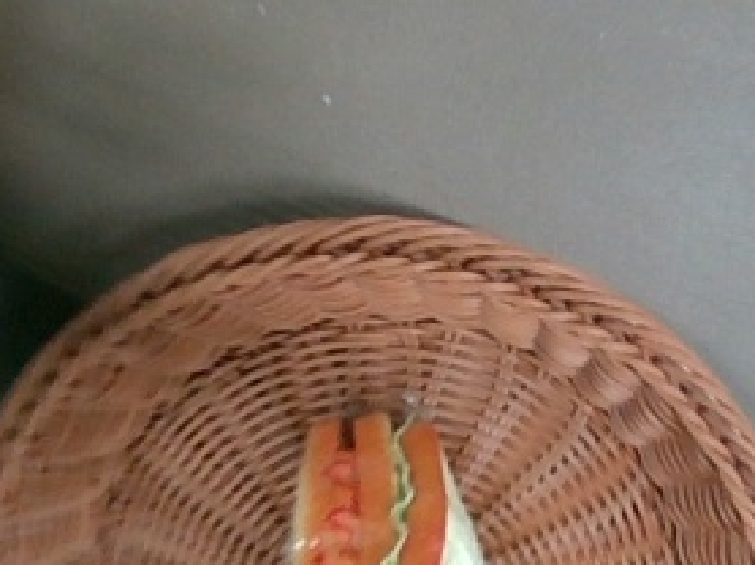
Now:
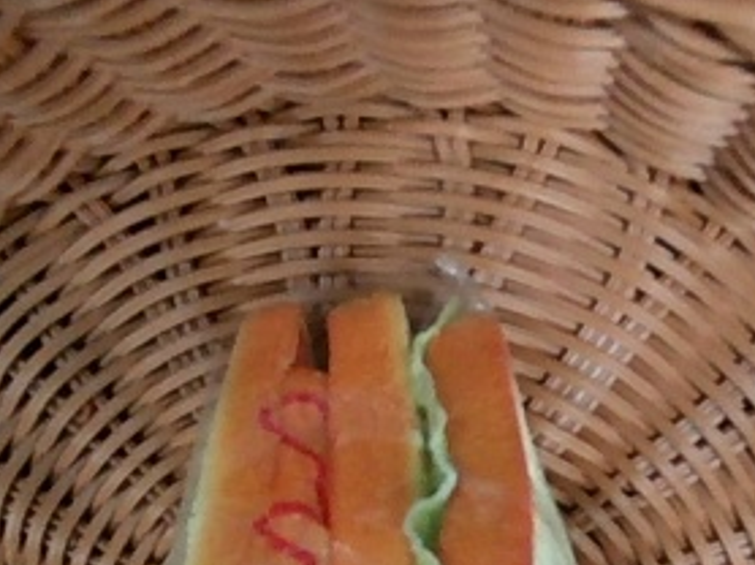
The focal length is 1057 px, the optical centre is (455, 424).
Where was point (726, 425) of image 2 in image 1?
[554, 469]
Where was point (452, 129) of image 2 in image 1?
[409, 330]
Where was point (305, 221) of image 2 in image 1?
[339, 376]
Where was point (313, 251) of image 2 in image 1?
[343, 391]
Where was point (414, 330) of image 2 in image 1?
[394, 429]
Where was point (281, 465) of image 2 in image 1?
[335, 492]
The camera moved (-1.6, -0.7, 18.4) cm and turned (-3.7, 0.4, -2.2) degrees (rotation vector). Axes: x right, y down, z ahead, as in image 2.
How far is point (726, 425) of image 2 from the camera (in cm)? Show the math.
Match in image 1: (554, 469)
Lens distortion: small
Corrected for the turn = (554, 469) rotated by (3.7, -0.4, 2.2) degrees = (546, 404)
Parallax in x = 546 - 726 = -180 px
Pixels from centre = 546 - 455 = 91 px
Depth = (focal length * move right - pixels from centre * move ahead) / parallax = (1057 * (-1.6) - 91 * 18.4) / (-180) = (-1691.2 - 1674.4) / (-180) = -3365.6 / (-180) = 18.7 cm
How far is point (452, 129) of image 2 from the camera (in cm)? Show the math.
Match in image 1: (409, 330)
Lens distortion: small
Corrected for the turn = (409, 330) rotated by (3.7, -0.4, 2.2) degrees = (406, 259)
Parallax in y = 259 - 129 = 130 px
Pixels from centre = 259 - 424 = -165 px
Depth = (focal length * move down - pixels from centre * move ahead) / parallax = (1057 * (-0.7) - (-165) * 18.4) / 130 = (-739.9 - (-3036)) / 130 = 2296.1 / 130 = 17.7 cm
